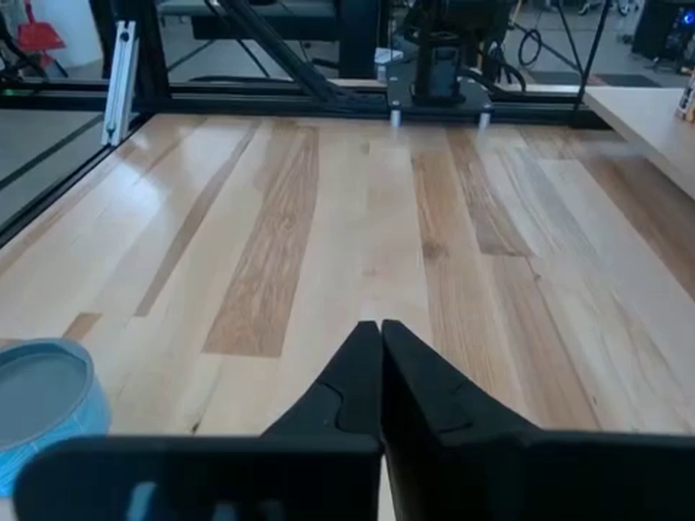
<question>From where this photo was taken, how far away is the surface at <482, 178>? In mm, please. Digits only.</question>
<answer>461</answer>
<question>does the surface at <532, 177> sit closer to the lens than the surface at <3, 96> does
Write 1 for yes and 0 for no.</question>
<answer>1</answer>
<question>Tell me how far into the scene the surface at <38, 210> sits, measured from the camera. In mm, please. Digits only.</question>
<answer>391</answer>
<question>How much distance separates the camera from the surface at <446, 403>? In mm, please. Digits only.</question>
<answer>66</answer>
<question>How much is the distance from the surface at <640, 427> to the surface at <3, 96>? In mm, please. Digits only.</question>
<answer>762</answer>
<question>Tell me if the surface at <307, 290> is farther away than the surface at <640, 427>. Write 1 for yes and 0 for no.</question>
<answer>1</answer>
